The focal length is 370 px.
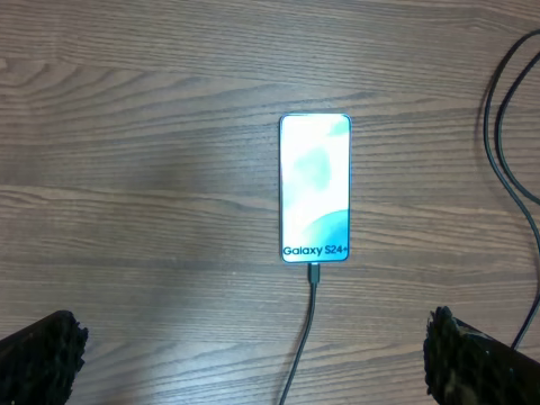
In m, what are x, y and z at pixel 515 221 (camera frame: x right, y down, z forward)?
(0.290, 0.022, 0.438)

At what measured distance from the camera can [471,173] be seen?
425 mm

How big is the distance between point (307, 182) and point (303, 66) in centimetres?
12.2

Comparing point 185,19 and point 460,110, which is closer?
point 185,19

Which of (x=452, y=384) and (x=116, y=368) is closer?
(x=452, y=384)

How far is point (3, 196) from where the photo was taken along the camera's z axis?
1.168 feet

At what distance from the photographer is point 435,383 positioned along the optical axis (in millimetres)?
95

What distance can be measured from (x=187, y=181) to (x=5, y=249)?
197mm

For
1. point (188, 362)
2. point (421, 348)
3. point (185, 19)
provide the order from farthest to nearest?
point (421, 348) → point (188, 362) → point (185, 19)

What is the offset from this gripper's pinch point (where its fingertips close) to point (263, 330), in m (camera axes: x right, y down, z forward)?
(-0.003, 0.108, 0.311)

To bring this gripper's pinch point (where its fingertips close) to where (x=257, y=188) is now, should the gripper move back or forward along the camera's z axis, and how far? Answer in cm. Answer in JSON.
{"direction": "forward", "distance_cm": 29.6}

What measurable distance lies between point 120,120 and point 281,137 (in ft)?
0.542

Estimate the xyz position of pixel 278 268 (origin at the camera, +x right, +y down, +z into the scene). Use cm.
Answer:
(0.9, 7.2, 40.2)

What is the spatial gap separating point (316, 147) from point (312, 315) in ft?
0.608

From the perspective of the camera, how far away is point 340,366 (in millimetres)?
423

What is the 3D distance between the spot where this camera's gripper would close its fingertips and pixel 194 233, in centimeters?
30.1

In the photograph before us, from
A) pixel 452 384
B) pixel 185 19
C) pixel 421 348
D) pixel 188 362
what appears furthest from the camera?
pixel 421 348

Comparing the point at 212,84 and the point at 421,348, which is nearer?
the point at 212,84

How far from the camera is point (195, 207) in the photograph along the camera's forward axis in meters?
0.384

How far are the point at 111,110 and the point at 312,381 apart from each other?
1.209 ft

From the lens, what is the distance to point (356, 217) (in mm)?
410

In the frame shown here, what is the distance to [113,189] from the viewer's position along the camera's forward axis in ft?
1.215

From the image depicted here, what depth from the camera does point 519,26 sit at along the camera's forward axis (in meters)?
0.417

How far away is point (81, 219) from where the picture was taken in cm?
36.9

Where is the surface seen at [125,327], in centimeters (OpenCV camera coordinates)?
(-15.5, 13.4, 38.4)

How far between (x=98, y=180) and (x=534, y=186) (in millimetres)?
493

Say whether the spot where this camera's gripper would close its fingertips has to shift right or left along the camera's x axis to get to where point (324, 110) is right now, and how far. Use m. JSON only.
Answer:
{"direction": "right", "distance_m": 0.062}
